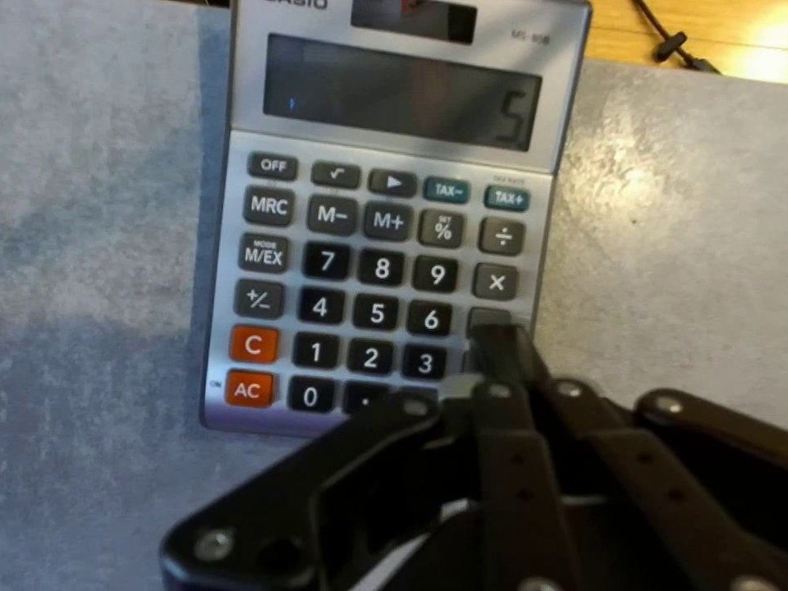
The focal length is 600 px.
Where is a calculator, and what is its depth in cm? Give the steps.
Position in the image: (377, 247)
Edges: (222, 202), (548, 227)
Apparent size = sqrt((548 - 222)^2 + (227 - 202)^2) = 327 px
Actual size ≈ 10.1 cm
Distance from the camera = focal length * actual size / apparent size = 600 * 10.1 / 327 = 18.5 cm
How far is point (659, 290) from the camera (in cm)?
21.2
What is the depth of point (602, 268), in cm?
21.0
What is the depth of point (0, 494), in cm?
19.4
